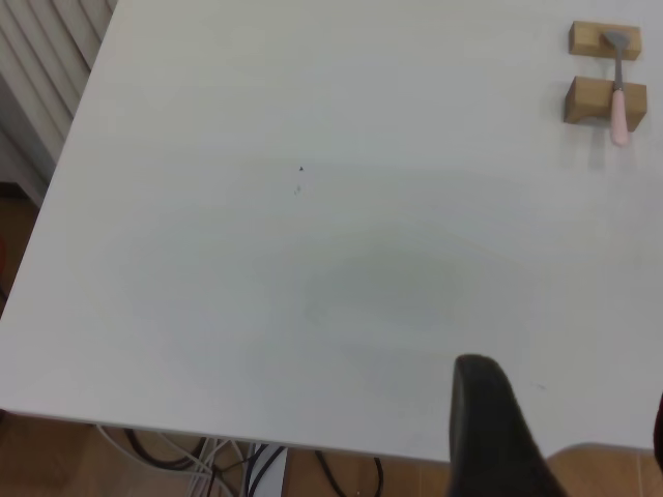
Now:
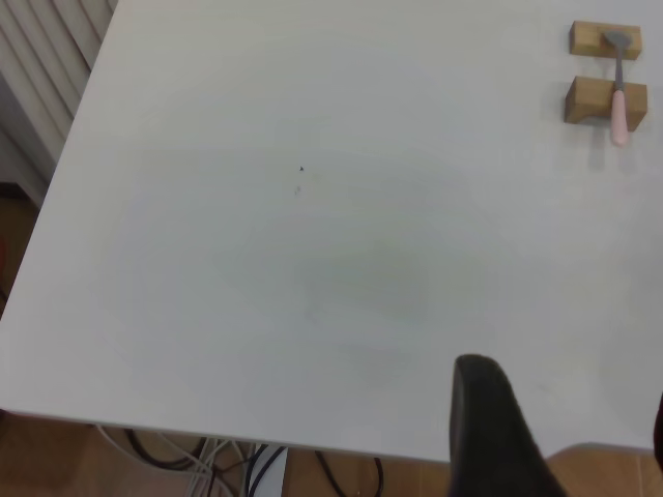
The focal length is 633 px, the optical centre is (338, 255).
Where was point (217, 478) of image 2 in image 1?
[216, 478]
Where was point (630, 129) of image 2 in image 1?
[630, 129]
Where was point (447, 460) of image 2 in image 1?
[447, 460]
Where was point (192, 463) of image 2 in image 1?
[191, 463]
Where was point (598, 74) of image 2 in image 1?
[597, 74]
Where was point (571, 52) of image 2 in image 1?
[570, 52]
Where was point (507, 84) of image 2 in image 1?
[506, 84]
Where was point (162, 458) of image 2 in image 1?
[161, 457]
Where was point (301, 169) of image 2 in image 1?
[301, 168]
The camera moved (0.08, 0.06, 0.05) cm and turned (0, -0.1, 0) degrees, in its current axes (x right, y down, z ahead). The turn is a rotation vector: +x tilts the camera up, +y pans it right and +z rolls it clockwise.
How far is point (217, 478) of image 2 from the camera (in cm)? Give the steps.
In image 1: (216, 478)
Lens distortion: small
With the camera's turn undone = (216, 478) rotated by (0, 0.1, 0) degrees = (217, 478)
Shift in x = 217 − 217 = 0 px, too small to triangulate
Depth ≈ 147.6 cm
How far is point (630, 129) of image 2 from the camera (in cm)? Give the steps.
In image 1: (630, 129)
Lens distortion: small
With the camera's turn undone = (630, 129) rotated by (0, 0.1, 0) degrees = (631, 129)
Shift in x = 631 − 630 = 1 px, too small to triangulate
Depth ≈ 55.9 cm
